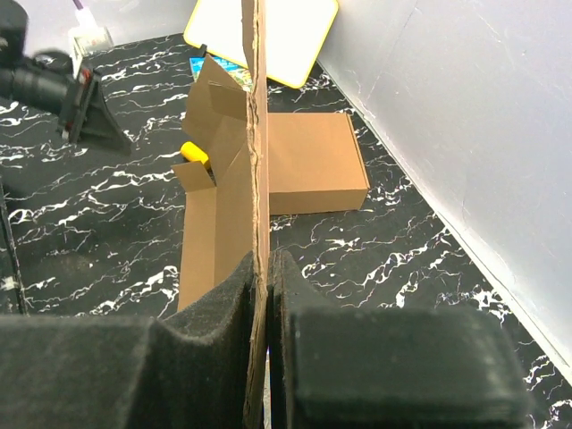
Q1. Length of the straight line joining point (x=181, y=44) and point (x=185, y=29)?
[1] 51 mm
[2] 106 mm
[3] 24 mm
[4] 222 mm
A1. [1] 51 mm

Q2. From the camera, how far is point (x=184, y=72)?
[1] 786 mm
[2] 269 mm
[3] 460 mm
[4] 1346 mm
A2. [1] 786 mm

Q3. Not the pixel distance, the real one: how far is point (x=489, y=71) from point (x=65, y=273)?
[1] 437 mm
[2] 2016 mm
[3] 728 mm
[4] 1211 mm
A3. [3] 728 mm

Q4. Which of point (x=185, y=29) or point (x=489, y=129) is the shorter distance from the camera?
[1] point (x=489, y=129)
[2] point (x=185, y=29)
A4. [1] point (x=489, y=129)

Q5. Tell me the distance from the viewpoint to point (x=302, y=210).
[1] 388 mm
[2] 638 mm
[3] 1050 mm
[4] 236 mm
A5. [2] 638 mm

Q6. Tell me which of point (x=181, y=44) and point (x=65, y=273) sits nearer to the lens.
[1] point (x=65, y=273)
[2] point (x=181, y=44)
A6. [1] point (x=65, y=273)

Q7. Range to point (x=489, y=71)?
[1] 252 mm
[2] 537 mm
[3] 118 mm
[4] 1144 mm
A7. [2] 537 mm

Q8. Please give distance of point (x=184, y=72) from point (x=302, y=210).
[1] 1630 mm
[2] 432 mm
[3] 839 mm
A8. [2] 432 mm

